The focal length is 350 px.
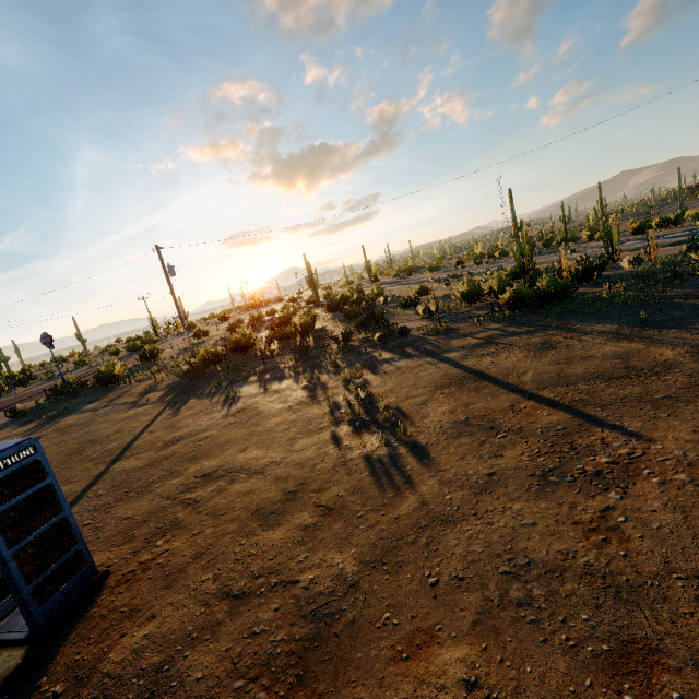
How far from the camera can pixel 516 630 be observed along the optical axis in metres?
3.63

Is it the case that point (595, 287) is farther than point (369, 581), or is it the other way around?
point (595, 287)

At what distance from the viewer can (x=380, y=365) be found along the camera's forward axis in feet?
48.5

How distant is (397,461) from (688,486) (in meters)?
4.47

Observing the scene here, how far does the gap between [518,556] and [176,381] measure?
21.8m

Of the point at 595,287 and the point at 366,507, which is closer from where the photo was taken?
the point at 366,507

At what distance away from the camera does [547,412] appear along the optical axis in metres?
7.75

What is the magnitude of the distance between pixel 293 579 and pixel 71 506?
740cm

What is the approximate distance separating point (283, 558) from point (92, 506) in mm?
6208

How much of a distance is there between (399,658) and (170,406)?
15.4 metres

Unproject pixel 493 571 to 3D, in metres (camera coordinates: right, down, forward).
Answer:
(1.77, 2.74, 4.30)

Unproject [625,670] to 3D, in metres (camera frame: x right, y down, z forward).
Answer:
(2.44, 2.83, 3.09)

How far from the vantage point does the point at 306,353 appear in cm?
2006

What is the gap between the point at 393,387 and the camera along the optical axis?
11.8 metres

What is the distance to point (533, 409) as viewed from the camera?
8102 mm

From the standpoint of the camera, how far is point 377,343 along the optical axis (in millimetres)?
18672

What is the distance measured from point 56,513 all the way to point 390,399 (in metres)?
7.64

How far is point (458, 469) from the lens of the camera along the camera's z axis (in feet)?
21.4

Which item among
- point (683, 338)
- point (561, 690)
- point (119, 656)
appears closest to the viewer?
point (561, 690)

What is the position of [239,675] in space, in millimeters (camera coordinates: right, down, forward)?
(-1218, 3616, 3877)

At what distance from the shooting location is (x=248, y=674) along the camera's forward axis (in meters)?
3.86

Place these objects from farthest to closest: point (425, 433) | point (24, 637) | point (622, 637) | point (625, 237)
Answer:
point (625, 237) → point (425, 433) → point (24, 637) → point (622, 637)
